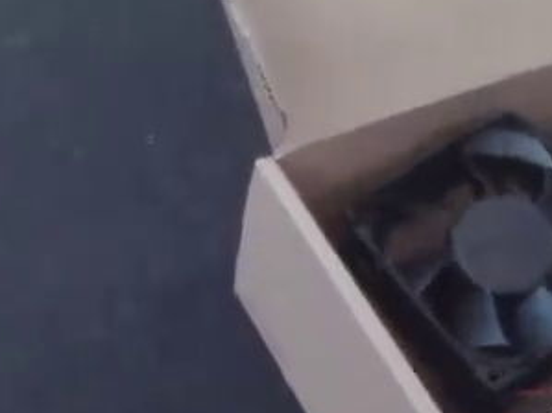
Q: For this image, determine the depth of the point at (126, 312). Use a full sentence.
A: Judging by eye, the point at (126, 312) is 41.0 cm from the camera.
Q: Distance of the cardboard box at (327, 329) from camera < 80 cm? Yes or no?
A: Yes.
Q: Camera distance of the point at (331, 336)? Use a full sentence.
A: From the viewpoint of this photo, the point at (331, 336) is 34.9 cm away.
Q: Can you tell me whether the point at (368, 360) or the point at (205, 268) is closer to the camera? Use a full sentence.
A: Comparing the point at (368, 360) and the point at (205, 268), the smaller distance from the camera belongs to the point at (368, 360).
Q: Is the cooling fan at (503, 242) at less than 20 cm from the camera? Yes or no?
A: No.
Q: What's the distance from my viewpoint to the point at (468, 308)? Use a full sentence.
A: The distance from the camera to the point at (468, 308) comes out to 37.3 cm.
Q: Can you tell how far the point at (421, 330) is from the camera? Use a full sentence.
A: The picture puts the point at (421, 330) at a depth of 39.0 cm.
Q: What's the z-distance of the point at (156, 209) from the camera? Use a full sentence.
A: The depth at the point at (156, 209) is 44.2 cm.
